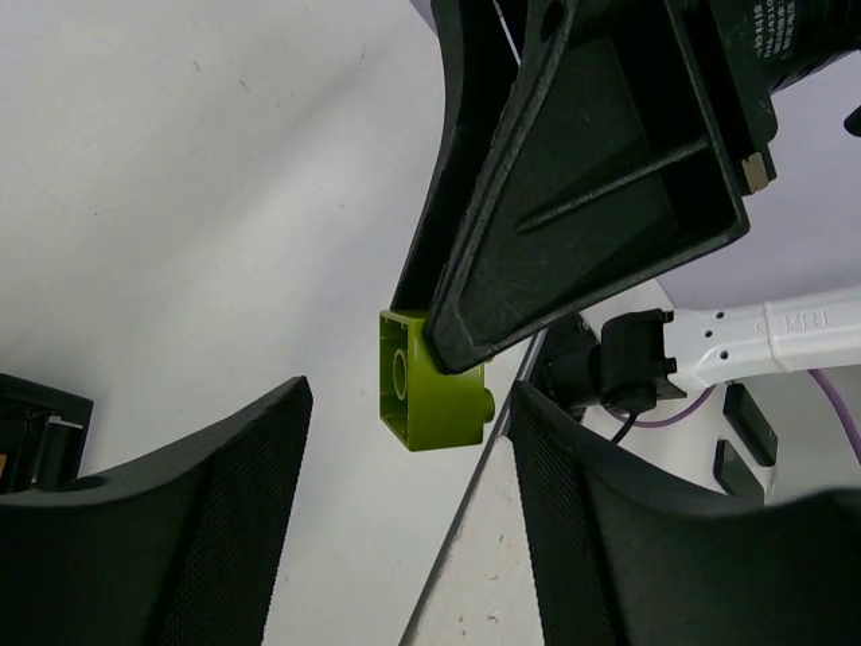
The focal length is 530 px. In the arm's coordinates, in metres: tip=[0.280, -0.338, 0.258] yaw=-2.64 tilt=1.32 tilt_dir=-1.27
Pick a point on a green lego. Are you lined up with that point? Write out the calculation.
Green lego: pixel (432, 409)
Spot straight below the gripper: (407, 388)
Offset right in the picture ≈ -0.011 m, after correcting for the viewing angle (in raw pixels, the point is right of the landing spot)
Offset up in the picture ≈ -0.011 m
Picture right, in the arm's axes = (cos(yaw), sin(yaw)) = (cos(-2.64), sin(-2.64)) = (-0.877, -0.481)
Picture up, in the arm's axes = (-sin(yaw), cos(yaw)) = (0.481, -0.877)
Move = offset right × picture right + offset up × picture up = -0.011 × (-0.877, -0.481) + (-0.011) × (0.481, -0.877) = (0.004, 0.015) m
Goal = tip + move = (0.280, -0.338) + (0.004, 0.015) = (0.284, -0.323) m
Distance to move = √(0.004² + 0.015²) = 0.016 m
Lined up (within 0.02 m)? 0.016 < 0.02, so yes
